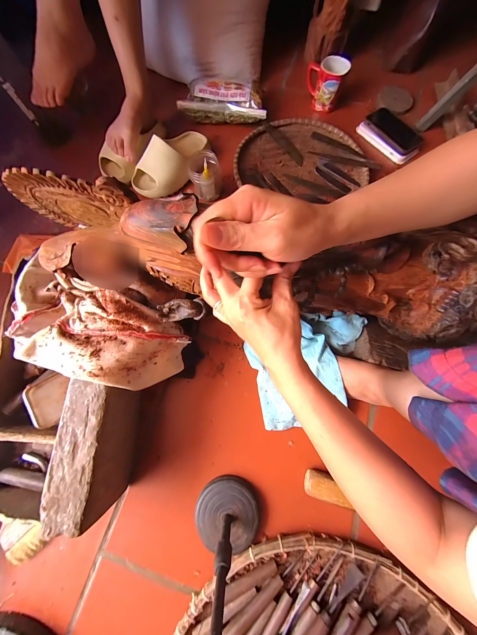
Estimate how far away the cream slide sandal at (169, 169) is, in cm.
55.5
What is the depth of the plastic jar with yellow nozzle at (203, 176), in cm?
53.6
